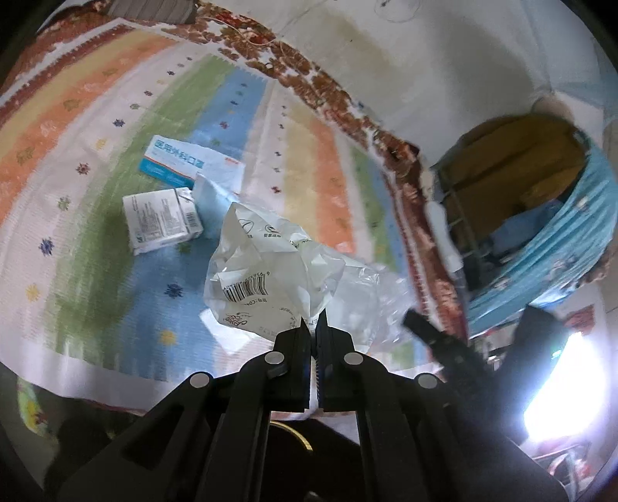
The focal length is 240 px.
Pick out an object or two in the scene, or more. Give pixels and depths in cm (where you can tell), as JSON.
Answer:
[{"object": "blue-and-white mask packet", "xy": [174, 158], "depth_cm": 29.9}, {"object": "crumpled white printed wrapper", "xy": [266, 270], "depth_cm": 12.4}, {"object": "striped mat", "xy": [96, 128]}, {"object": "small white carton", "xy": [162, 219], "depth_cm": 24.7}]

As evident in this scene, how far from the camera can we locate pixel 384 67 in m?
0.828

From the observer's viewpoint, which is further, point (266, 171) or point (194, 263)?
point (266, 171)

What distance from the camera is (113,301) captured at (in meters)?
0.191

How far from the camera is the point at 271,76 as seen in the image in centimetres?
64.2

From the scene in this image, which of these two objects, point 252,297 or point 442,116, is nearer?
point 252,297

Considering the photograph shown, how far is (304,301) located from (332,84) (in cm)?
112.5

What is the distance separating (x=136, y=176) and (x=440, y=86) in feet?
4.375

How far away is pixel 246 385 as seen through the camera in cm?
6.4

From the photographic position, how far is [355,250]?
22.31 inches

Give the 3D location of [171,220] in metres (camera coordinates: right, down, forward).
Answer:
(-0.176, -0.043, 0.256)

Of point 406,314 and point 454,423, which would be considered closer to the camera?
point 454,423

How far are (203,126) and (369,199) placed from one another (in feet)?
1.782

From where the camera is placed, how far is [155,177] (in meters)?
0.278

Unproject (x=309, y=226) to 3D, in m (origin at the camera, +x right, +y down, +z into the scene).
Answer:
(-0.006, -0.059, 0.479)

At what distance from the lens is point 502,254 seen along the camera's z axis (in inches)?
33.49

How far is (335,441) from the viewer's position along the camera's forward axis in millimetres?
395

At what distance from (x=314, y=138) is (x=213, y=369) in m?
0.656
